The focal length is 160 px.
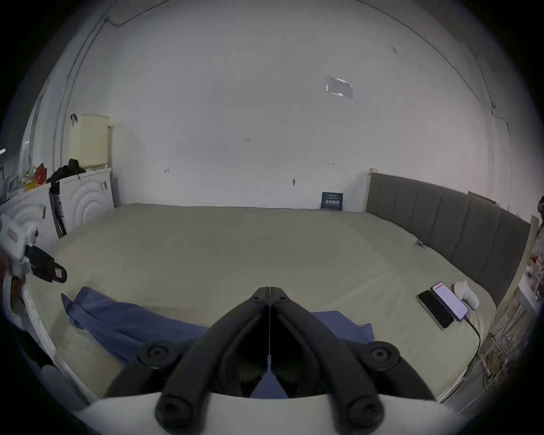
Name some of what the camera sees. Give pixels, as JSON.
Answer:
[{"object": "grey padded headboard", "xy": [448, 230]}, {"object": "shirt", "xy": [124, 322]}]

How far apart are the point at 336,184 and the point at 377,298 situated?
967mm

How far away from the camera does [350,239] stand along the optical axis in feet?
2.096

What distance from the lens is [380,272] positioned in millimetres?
417

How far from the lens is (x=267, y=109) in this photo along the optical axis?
0.949 meters

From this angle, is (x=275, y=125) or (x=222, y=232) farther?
(x=275, y=125)

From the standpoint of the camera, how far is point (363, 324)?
257 mm

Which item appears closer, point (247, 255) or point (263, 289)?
point (263, 289)

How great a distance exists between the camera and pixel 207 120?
3.114 feet

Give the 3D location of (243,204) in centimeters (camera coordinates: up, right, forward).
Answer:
(9.7, -20.8, 115.9)

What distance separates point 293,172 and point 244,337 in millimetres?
1126

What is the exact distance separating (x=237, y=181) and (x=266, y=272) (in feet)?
2.694

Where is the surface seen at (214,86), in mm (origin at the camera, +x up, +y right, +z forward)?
(949, -413, 861)

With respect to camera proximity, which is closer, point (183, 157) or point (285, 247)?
point (285, 247)

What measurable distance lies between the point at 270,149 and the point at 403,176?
4.053 feet

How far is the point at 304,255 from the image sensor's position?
1.718 ft

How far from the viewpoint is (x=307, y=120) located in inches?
38.87

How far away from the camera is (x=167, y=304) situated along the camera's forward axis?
277 millimetres
